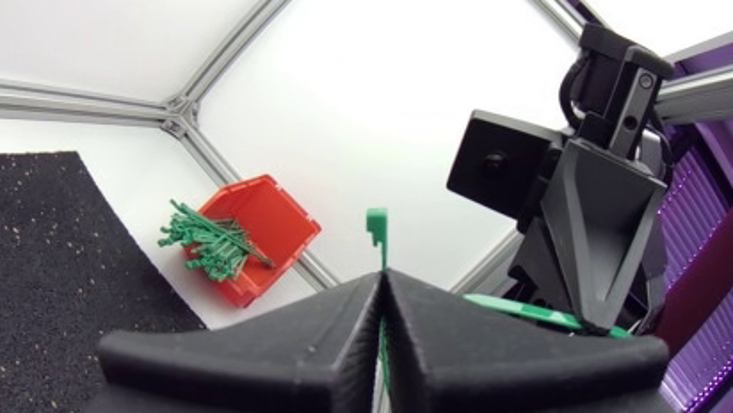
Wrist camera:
(1) I want to know how far the surface at <415, 88> is from the camera. Report lengths in inches.
Solution: 30.5 in.
(2) Taking depth into account, what's the distance between the surface at <410, 34> and the surface at <397, 121>? Report lengths in inches.
Solution: 7.2 in.
(3) Estimate the distance from the camera to the surface at <410, 34>. Report lengths in inches.
Solution: 29.9 in.
(4) Which of the surface at <573, 180> and the surface at <427, 175> is at the front, depth-wise?
Solution: The surface at <573, 180>.
(5) Which is closer to the camera if you compare the surface at <716, 104> and the surface at <397, 121>?
Solution: The surface at <716, 104>.
(6) So how far away from us is the surface at <86, 98> in this picture? Report lengths in inches.
Solution: 21.1 in.
(7) Determine the distance from the surface at <427, 175> to the surface at <415, 88>. Report lengths in inches.
Solution: 6.9 in.
